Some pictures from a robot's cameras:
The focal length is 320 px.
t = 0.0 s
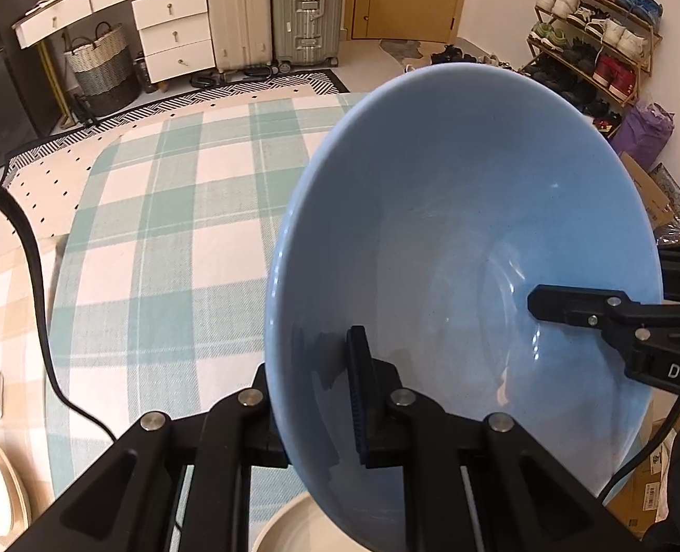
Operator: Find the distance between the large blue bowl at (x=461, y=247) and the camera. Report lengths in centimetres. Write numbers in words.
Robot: fifteen centimetres
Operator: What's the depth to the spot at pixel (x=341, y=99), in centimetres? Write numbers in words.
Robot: forty-eight centimetres
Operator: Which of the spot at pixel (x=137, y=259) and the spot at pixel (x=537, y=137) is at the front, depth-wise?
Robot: the spot at pixel (x=537, y=137)
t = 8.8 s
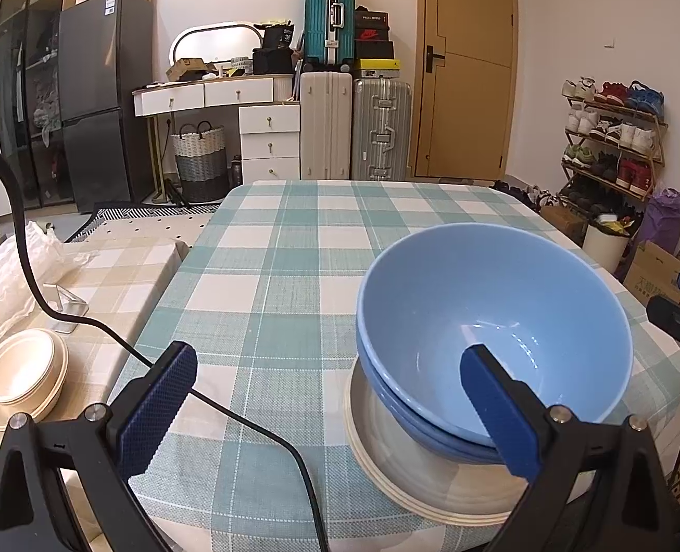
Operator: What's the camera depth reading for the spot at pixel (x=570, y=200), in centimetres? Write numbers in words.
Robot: one hundred fifty-three centimetres
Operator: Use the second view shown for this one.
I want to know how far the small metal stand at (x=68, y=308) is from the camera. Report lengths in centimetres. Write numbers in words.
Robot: forty centimetres
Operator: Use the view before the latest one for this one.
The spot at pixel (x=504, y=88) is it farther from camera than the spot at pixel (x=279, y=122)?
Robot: no
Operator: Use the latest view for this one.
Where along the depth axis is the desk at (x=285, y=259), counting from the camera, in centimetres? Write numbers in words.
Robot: forty-two centimetres
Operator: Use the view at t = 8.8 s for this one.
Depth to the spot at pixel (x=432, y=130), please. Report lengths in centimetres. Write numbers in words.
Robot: two hundred sixteen centimetres
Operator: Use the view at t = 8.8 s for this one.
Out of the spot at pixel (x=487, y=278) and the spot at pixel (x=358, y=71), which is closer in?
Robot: the spot at pixel (x=487, y=278)
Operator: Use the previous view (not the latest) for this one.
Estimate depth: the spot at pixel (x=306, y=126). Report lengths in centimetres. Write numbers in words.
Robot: forty-four centimetres
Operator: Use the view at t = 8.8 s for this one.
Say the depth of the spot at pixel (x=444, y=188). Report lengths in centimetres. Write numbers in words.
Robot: seventy-one centimetres
